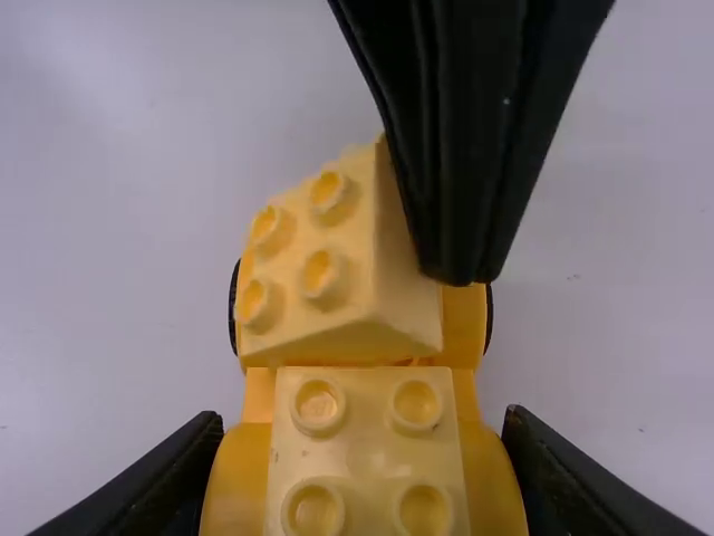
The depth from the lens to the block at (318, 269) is 70 mm.
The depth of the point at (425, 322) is 71 mm.
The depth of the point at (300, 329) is 70 mm.
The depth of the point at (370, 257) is 65 mm.
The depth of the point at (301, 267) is 71 mm.
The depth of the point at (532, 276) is 136 mm.
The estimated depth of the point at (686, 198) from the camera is 152 mm.
